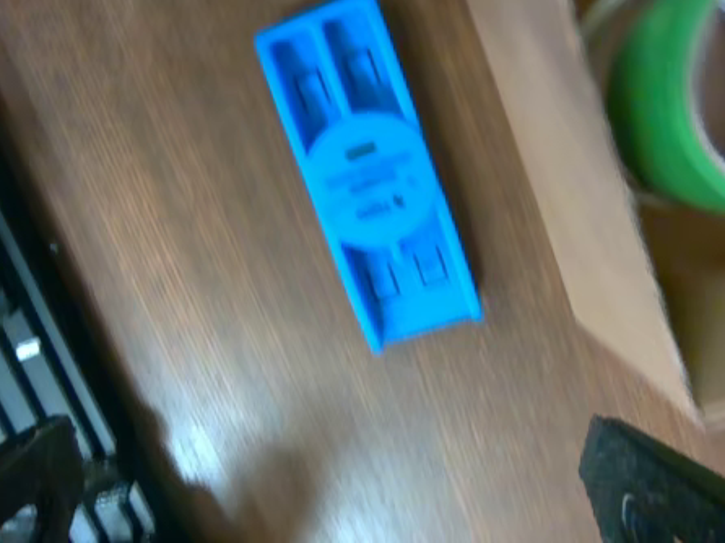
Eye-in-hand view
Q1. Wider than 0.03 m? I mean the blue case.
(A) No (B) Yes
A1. (B) Yes

